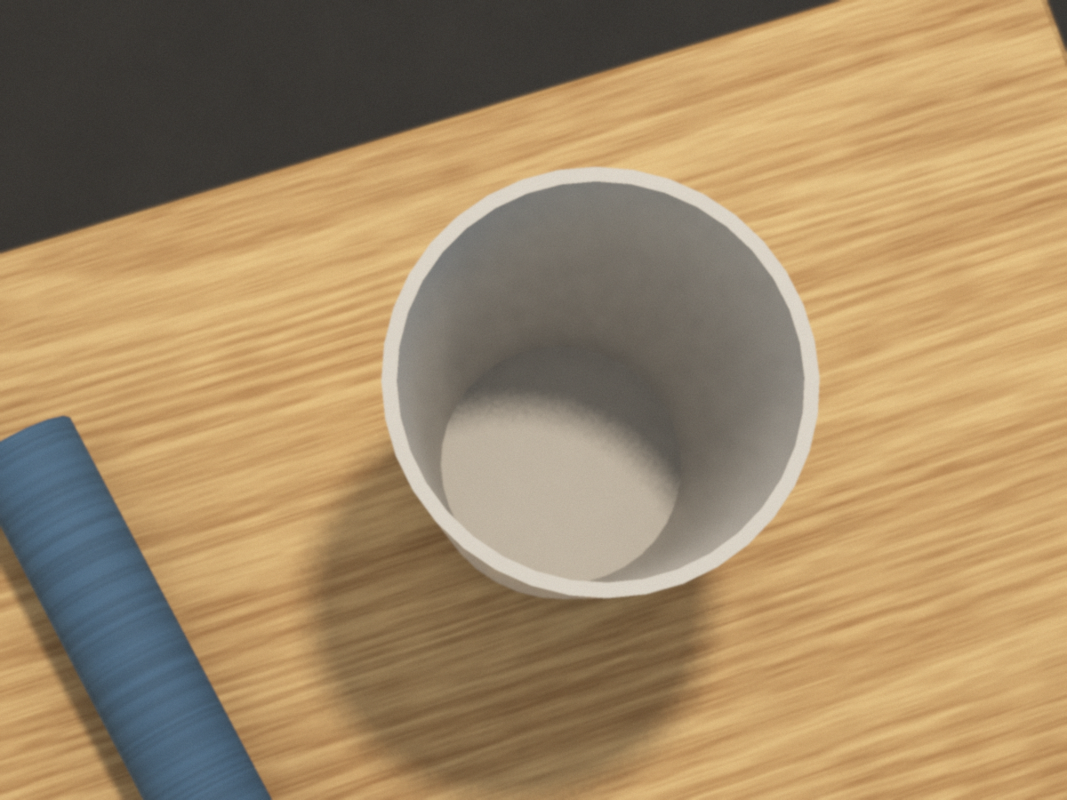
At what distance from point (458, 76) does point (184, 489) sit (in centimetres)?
100.5

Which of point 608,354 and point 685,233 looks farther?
point 608,354

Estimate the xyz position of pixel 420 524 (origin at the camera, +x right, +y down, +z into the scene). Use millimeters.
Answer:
(-26, 29, 721)

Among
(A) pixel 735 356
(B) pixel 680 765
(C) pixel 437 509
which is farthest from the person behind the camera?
(B) pixel 680 765

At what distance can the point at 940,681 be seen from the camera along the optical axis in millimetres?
723

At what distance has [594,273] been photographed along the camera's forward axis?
26.87 inches

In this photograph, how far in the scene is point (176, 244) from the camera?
0.730 metres

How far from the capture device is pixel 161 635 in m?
0.689

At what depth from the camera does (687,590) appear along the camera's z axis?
72.3cm

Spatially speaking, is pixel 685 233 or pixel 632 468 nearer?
pixel 685 233

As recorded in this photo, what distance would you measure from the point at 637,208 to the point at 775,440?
5.5 centimetres

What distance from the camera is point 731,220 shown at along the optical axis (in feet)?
2.083

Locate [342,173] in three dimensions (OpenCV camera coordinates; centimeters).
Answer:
(-4.5, -5.3, 73.6)

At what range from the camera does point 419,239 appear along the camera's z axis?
734mm

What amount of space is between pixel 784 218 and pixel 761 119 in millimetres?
25

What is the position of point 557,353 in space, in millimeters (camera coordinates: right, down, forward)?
(6, -11, 727)

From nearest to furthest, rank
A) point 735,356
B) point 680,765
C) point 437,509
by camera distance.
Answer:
point 437,509 < point 735,356 < point 680,765

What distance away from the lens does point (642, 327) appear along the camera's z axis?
2.306 ft

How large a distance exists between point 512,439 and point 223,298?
7.5cm

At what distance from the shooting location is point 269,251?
0.731m

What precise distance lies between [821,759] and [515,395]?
0.109 m

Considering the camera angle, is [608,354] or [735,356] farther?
[608,354]

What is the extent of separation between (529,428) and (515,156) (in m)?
0.066
